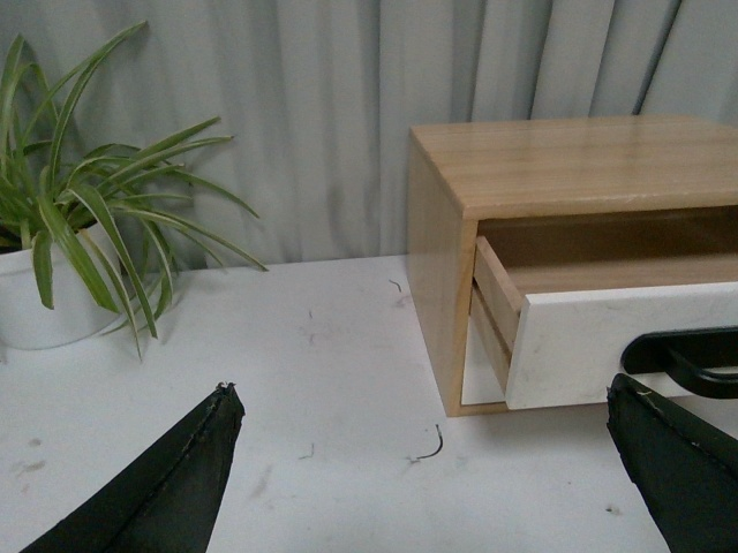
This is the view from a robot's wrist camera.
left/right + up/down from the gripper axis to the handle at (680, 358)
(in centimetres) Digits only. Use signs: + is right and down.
16.0, 8.9
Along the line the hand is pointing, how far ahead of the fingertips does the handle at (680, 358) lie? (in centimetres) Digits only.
11.5
